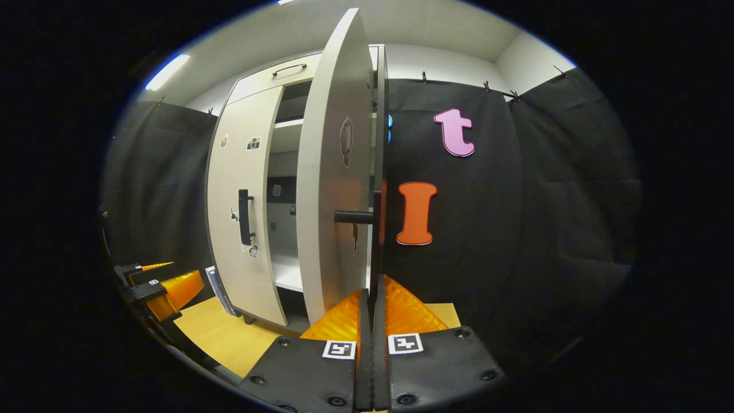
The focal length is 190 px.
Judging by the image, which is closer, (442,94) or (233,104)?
(233,104)

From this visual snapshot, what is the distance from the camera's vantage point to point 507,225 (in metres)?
0.534

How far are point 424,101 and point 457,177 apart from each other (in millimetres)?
319

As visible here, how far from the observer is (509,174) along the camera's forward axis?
0.513m

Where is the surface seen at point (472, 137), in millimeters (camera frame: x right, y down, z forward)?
(357, -284, 509)

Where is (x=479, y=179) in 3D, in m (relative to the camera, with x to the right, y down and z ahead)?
(0.371, -0.118, 0.525)

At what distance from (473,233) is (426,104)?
1.721ft

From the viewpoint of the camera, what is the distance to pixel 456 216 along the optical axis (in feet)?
1.775

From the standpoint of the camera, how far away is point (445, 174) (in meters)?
0.531

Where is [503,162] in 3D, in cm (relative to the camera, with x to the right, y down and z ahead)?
(49.3, -19.9, 51.2)

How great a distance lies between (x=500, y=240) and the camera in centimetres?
54.2

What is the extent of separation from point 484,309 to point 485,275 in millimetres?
220

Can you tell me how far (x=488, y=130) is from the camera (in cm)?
50.1

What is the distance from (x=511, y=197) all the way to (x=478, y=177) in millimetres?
171

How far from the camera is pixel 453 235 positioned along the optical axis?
21.51 inches

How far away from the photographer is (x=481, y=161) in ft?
1.698

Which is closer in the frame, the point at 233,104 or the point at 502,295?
the point at 233,104

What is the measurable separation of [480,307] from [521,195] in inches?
21.51

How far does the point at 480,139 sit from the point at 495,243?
0.427 metres

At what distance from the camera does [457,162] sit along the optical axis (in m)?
0.525
